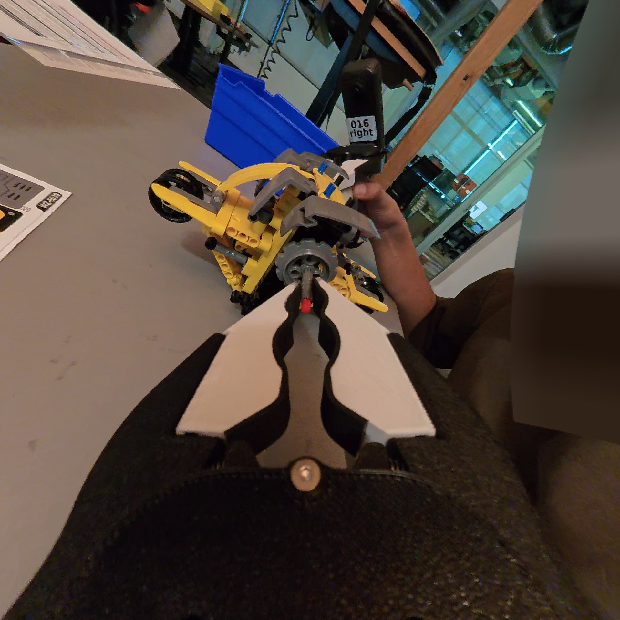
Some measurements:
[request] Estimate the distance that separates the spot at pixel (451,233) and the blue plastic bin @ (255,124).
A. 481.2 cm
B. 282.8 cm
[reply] A
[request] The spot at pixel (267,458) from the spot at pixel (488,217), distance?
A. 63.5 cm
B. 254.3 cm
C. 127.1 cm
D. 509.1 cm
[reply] D
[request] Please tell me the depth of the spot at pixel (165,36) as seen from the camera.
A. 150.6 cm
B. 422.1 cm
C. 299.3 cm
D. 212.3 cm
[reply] D
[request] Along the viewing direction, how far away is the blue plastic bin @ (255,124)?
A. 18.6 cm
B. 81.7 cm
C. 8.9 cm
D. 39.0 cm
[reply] D
